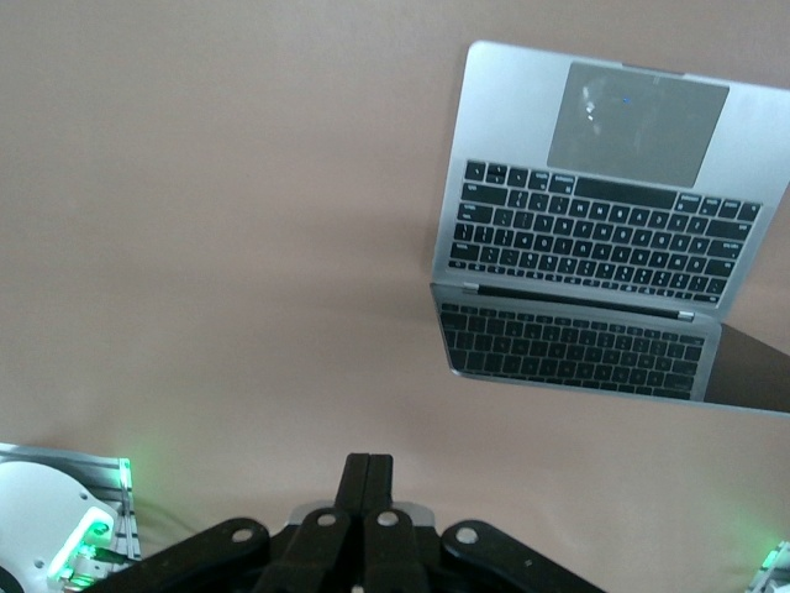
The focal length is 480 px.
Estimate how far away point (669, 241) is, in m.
0.443
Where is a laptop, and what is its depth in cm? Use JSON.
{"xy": [615, 190], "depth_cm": 42.5}
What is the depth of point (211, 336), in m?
0.493
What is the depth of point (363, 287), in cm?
47.0
